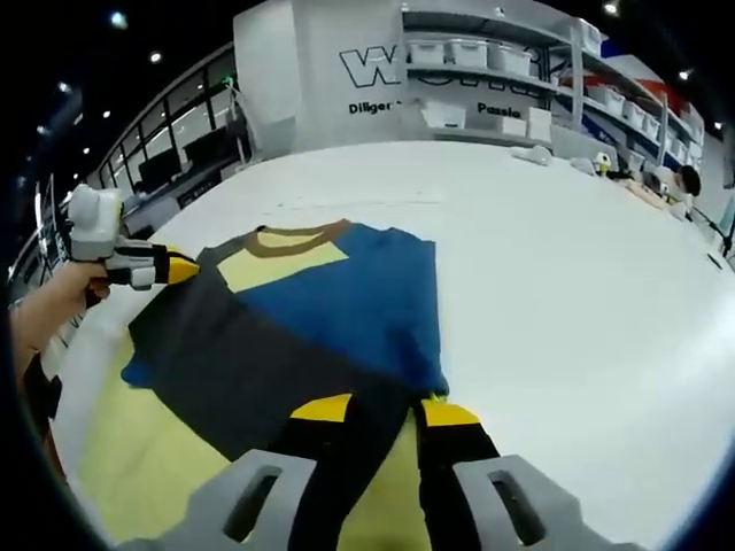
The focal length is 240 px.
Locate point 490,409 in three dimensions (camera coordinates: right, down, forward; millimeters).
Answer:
(60, 67, 111)

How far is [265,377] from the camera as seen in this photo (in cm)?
13.2

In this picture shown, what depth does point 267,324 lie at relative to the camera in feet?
0.544

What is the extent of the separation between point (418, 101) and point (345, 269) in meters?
2.106

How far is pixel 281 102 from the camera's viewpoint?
5.340ft

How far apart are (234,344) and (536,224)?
0.347 meters

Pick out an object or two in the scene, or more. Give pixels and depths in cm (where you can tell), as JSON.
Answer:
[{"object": "template", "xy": [126, 458]}, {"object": "garment", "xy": [332, 311], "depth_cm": 17.0}]

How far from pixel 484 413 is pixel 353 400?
0.071 m

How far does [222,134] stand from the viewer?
2.065 m

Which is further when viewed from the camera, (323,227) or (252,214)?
(252,214)

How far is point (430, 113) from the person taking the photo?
159.5 centimetres

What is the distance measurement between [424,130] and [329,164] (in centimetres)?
98.0

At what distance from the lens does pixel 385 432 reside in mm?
103

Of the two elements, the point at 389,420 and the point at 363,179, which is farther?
the point at 363,179

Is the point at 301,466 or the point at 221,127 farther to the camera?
the point at 221,127

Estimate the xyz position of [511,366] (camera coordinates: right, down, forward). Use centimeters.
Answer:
(8.0, 4.9, 12.8)

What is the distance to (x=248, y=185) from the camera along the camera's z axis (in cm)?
54.4

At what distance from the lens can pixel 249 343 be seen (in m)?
0.152
